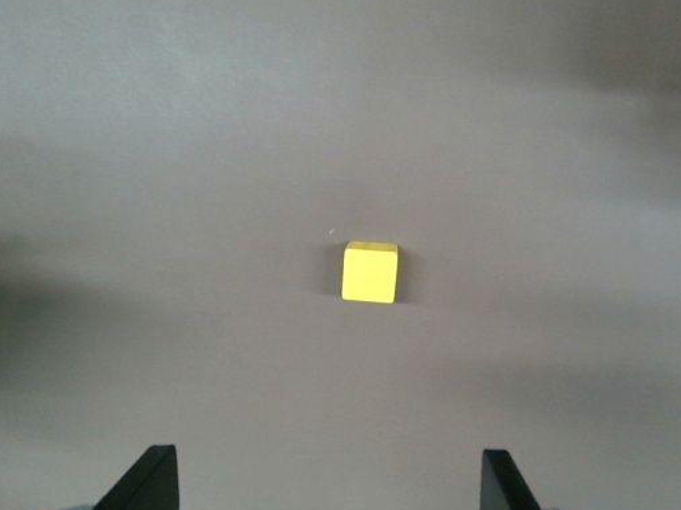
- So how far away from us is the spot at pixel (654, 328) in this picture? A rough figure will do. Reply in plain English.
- The spot at pixel (654, 328) has a depth from the camera of 50 centimetres.
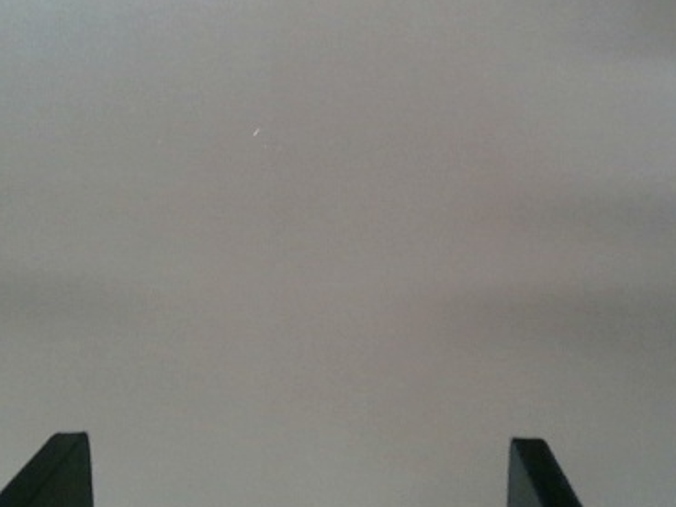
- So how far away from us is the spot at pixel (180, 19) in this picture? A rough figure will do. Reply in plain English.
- The spot at pixel (180, 19) has a depth from the camera of 51 centimetres.
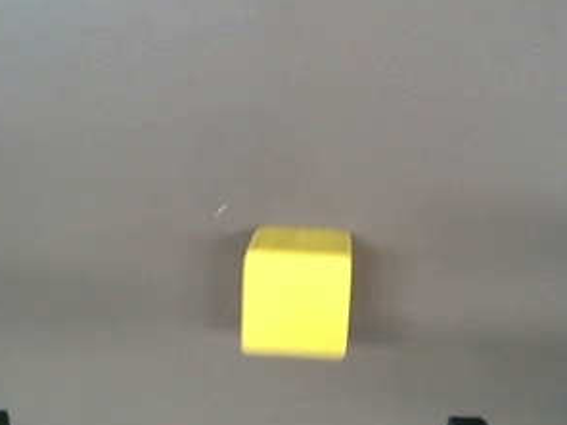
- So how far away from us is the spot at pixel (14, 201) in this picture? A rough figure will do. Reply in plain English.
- The spot at pixel (14, 201) has a depth from the camera of 40 centimetres.
